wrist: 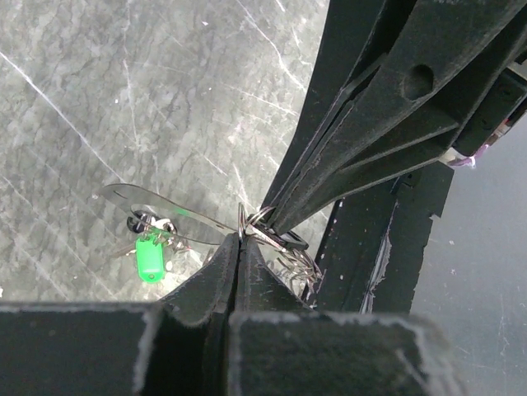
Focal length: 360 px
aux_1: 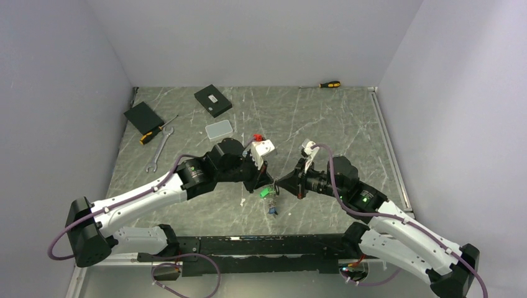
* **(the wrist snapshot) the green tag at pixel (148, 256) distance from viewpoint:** 31.7 cm
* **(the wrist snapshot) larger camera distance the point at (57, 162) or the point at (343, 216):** The point at (343, 216)
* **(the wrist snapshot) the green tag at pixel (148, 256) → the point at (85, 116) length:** 15.2 cm
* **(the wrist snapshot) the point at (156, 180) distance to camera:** 34.8 cm
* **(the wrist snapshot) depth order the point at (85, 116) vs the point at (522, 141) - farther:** The point at (522, 141)
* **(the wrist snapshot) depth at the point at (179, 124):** 36.6 cm
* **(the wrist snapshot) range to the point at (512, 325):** 41.7 cm
